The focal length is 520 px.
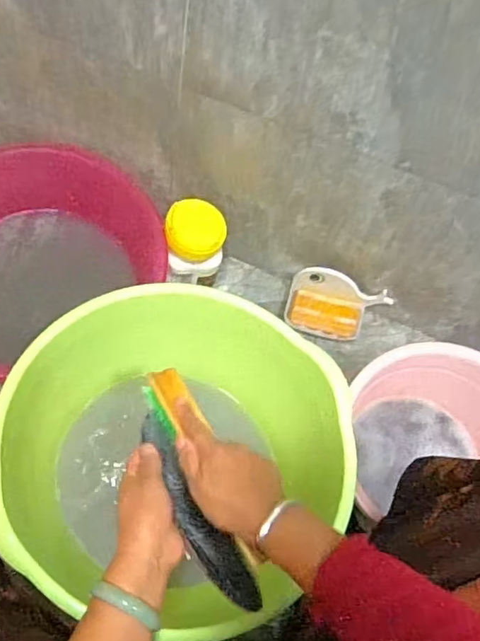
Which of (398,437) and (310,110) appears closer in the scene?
(310,110)

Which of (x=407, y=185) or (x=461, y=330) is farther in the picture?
(x=461, y=330)

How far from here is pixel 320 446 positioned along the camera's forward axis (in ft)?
1.82

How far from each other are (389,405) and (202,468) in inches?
20.62

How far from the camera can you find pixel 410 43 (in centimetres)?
63.6

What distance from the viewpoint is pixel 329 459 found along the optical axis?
1.769 feet

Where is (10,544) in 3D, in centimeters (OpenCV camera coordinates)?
(-20.5, 20.1, 40.5)

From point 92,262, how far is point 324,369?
1.614ft

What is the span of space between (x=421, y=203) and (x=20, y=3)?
558mm

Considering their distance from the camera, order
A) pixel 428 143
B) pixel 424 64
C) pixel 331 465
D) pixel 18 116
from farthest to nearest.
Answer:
pixel 18 116, pixel 428 143, pixel 424 64, pixel 331 465

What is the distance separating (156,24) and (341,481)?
551 millimetres

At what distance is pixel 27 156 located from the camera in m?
0.86

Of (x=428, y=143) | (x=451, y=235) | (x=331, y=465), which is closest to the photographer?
(x=331, y=465)

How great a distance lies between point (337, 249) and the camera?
889mm

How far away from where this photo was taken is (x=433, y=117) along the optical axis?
0.69 m

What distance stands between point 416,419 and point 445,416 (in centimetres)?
4.4

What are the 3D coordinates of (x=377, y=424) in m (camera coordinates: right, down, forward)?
(0.217, 0.185, 0.870)

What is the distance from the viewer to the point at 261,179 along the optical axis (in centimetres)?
82.2

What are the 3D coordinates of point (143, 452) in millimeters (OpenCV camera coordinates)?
(-89, 126, 457)

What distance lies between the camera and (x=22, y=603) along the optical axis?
0.37 meters

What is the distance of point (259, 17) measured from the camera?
66.1 centimetres

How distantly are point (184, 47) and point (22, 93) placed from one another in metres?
0.29

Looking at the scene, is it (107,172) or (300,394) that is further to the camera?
(107,172)
